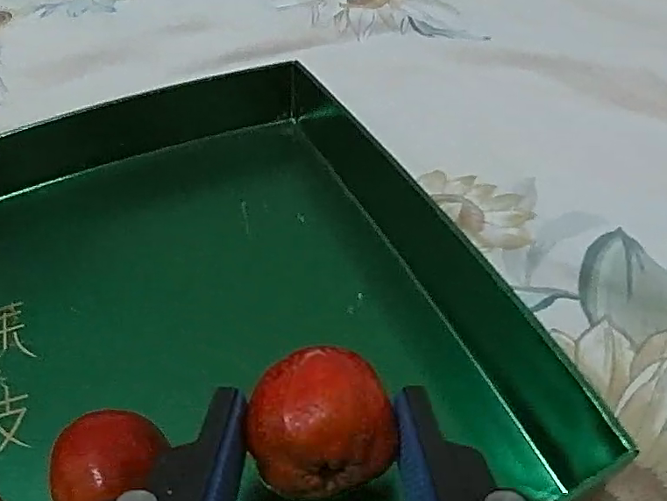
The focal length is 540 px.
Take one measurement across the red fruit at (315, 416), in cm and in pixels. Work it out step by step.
Real span ≈ 3.3 cm
Opposite edges: (293, 351), (342, 492)
Apparent span = √((342 − 293)² + (492 − 351)²) = 149 px
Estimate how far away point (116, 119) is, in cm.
22.8
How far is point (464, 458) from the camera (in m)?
0.093
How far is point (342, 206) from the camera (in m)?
0.217
